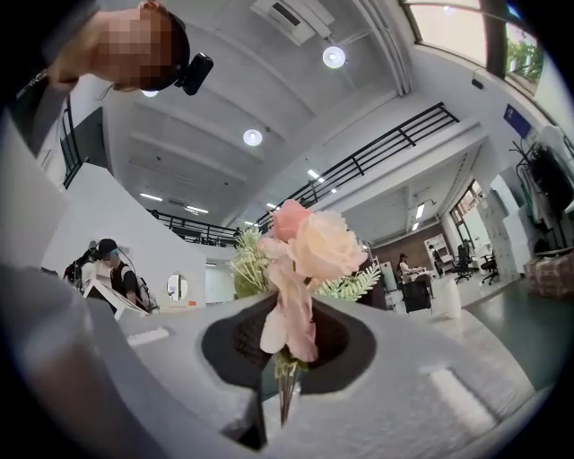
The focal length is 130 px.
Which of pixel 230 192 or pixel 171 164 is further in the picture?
pixel 230 192

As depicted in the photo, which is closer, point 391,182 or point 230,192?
point 391,182

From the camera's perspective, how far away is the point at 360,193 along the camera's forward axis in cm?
254.2

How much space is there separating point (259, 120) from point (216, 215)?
6291mm

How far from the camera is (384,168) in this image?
2210 millimetres

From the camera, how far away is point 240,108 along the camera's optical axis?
3.705 meters

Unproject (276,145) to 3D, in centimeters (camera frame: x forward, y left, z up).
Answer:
(528.5, 57.8, 339.3)

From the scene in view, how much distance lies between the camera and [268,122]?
4.237 meters

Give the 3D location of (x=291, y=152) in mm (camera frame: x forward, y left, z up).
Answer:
(4696, -61, 2695)

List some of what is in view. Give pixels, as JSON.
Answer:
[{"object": "pink rose", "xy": [323, 245]}]

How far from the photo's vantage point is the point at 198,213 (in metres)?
7.670

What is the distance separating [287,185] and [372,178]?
4.802 meters

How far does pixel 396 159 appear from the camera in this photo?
205.0 cm

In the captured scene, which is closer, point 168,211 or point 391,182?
point 391,182

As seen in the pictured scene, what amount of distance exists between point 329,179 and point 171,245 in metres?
4.330

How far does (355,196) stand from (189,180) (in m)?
7.139

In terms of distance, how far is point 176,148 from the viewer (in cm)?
417.9

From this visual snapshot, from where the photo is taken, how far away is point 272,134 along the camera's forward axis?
480.8 cm
